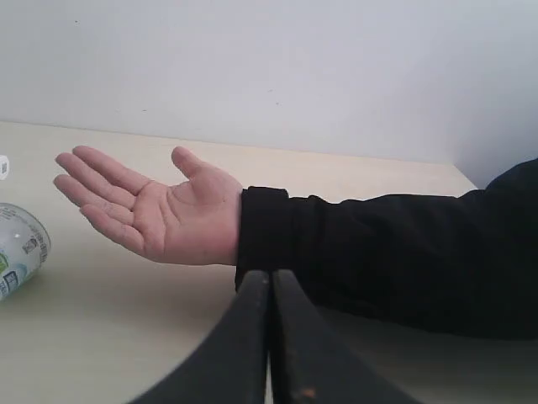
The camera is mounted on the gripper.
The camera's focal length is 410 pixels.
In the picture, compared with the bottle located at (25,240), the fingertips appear lower.
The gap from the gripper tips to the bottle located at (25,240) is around 29.9 cm.
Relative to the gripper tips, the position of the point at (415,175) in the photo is higher.
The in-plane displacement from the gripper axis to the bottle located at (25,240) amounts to 19.7 cm to the left and 8.7 cm down.
